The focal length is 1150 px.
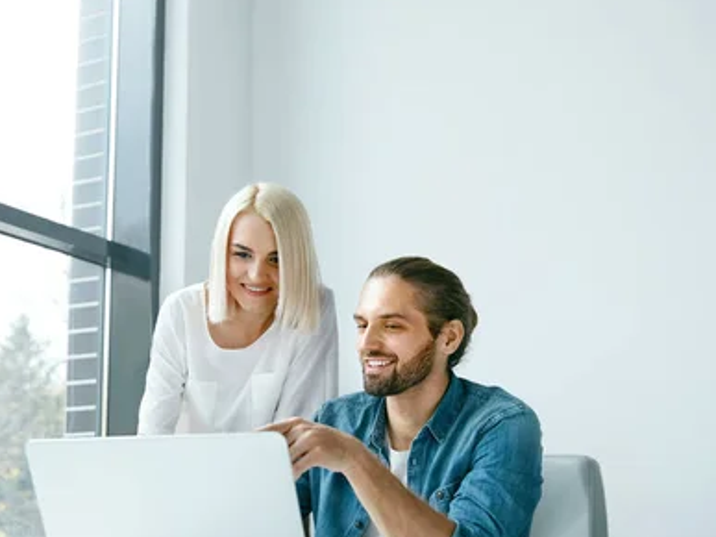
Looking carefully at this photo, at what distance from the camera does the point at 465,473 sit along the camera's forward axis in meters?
1.73

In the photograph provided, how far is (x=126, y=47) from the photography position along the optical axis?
351 cm

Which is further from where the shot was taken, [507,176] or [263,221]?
[507,176]

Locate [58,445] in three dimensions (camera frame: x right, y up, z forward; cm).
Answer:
(-33, -20, 125)

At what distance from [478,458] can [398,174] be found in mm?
1897

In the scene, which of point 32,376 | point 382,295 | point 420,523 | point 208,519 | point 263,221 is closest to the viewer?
point 208,519

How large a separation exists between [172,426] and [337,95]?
1.56 metres

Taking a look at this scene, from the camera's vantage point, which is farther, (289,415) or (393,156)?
(393,156)

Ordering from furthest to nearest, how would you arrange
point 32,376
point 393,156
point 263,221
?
point 393,156, point 32,376, point 263,221

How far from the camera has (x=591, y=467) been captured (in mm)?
1826

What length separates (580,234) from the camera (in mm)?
3225

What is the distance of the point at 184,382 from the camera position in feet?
8.01

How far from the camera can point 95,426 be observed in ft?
10.5

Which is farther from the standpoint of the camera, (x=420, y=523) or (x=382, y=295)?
(x=382, y=295)

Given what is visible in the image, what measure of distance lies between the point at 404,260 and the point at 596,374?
1328mm

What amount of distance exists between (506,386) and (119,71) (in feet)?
4.93

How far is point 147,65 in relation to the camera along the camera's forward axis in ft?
11.3

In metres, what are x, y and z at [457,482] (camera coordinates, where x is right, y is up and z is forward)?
(0.15, -0.32, 1.73)

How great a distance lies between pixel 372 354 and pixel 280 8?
86.6 inches

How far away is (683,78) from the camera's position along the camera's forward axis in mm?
3195

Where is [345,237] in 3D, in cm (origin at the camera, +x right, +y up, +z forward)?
(-4, 9, 353)

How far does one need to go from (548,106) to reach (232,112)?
101 cm

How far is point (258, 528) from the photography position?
1.17 meters
